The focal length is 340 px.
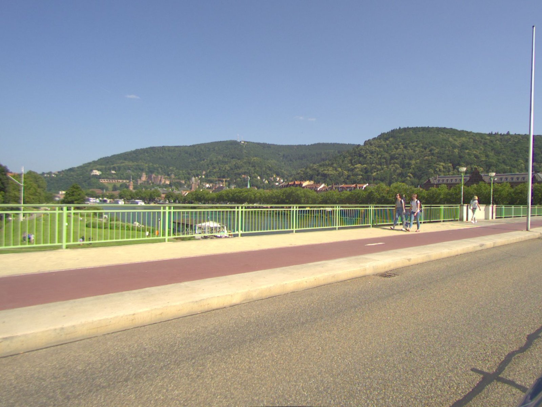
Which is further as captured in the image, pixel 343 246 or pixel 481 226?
pixel 481 226

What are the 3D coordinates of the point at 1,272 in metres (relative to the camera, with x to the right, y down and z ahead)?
(-4.56, 1.12, 5.97)

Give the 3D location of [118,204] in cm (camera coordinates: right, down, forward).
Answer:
(-395, 2, 892)

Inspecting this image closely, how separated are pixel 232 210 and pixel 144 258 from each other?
418 centimetres

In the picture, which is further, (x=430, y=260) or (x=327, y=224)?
(x=327, y=224)

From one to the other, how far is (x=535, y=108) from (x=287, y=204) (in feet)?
45.3

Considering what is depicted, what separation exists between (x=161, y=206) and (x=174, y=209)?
0.40 meters

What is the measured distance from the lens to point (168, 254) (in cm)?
779

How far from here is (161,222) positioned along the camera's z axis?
9.61 meters

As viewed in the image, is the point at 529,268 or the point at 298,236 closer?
the point at 529,268

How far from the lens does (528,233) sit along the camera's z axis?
14258mm

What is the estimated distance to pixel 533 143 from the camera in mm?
16062

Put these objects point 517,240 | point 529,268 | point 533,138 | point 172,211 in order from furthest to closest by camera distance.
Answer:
point 533,138 > point 517,240 > point 172,211 > point 529,268

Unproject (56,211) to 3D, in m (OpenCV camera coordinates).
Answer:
(-5.04, 0.19, 8.19)

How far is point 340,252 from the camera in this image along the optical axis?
840cm

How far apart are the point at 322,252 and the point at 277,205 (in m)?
4.17

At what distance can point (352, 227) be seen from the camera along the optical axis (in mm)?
15049

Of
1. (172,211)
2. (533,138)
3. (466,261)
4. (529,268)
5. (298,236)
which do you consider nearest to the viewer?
(529,268)

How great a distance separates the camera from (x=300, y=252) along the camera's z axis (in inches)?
329

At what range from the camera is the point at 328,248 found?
29.7ft

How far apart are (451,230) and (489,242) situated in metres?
3.65

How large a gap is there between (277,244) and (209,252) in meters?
2.16

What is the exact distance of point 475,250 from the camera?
10.4 m
